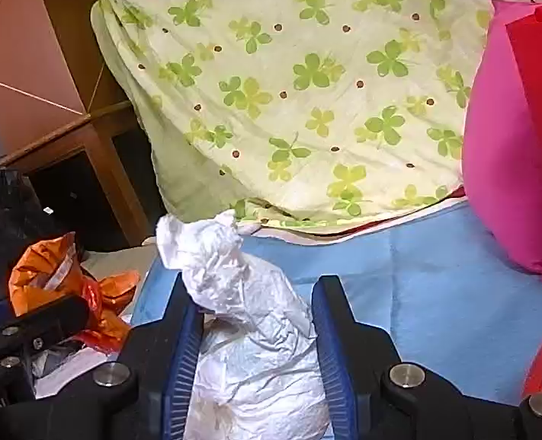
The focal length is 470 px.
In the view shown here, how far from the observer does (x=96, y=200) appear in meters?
1.26

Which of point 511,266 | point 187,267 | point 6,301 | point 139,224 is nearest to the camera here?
point 187,267

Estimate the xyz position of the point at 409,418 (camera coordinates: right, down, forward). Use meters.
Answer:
(0.025, 0.036, 0.076)

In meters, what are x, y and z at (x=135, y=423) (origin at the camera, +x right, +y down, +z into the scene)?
(-0.023, 0.036, 0.075)

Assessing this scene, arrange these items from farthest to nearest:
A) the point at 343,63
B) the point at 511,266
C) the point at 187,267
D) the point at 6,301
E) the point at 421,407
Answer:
the point at 343,63
the point at 511,266
the point at 6,301
the point at 187,267
the point at 421,407

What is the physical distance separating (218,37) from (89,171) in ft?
1.68

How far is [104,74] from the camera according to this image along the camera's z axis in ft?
4.15

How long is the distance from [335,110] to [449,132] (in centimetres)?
28.9

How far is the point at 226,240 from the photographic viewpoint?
12.2 centimetres

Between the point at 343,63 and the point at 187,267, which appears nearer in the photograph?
the point at 187,267

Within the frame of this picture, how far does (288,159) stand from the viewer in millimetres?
1113

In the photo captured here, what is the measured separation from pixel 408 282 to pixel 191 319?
0.62 m

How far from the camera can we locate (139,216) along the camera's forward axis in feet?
4.17

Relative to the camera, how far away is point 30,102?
1194 millimetres

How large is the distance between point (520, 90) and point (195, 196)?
989 mm

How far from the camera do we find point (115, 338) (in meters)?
0.23

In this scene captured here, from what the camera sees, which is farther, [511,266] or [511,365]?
[511,266]

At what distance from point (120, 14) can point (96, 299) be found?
1.24 metres

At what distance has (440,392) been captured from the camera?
7.8 cm

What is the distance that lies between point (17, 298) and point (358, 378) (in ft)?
0.56

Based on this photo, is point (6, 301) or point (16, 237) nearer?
point (6, 301)

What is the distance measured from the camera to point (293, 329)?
121 millimetres

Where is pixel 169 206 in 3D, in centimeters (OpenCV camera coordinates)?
(-30.4, -3.7, 138.6)
